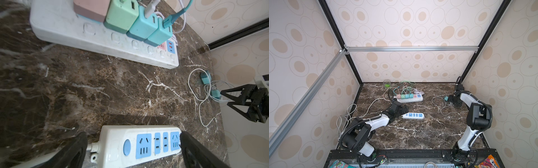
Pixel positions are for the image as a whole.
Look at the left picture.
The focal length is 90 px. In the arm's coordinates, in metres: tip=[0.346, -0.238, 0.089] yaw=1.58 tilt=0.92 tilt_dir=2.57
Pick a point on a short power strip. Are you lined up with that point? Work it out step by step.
Short power strip: pixel (142, 145)
Spot straight below the gripper: (113, 129)
Gap right in the image ≈ 0.054 m
Gap up in the image ≈ -0.029 m
Image right, in the arm's axes = (cos(yaw), sin(yaw)) = (cos(1.58), sin(1.58)) = (-0.009, 1.000)
Image up, in the arm's axes = (-sin(yaw), cos(yaw)) = (-1.000, -0.009)
Move = gap right × image right + gap up × image up = 0.054 × (-0.009, 1.000) + (-0.029) × (-1.000, -0.009) = (0.029, 0.054) m
Target = tip + move = (0.346, -0.238) + (0.029, 0.054) = (0.375, -0.184) m
Length of the move = √(0.029² + 0.054²) = 0.061 m
Lined up (within 0.02 m)? 0.061 ≥ 0.02, so no
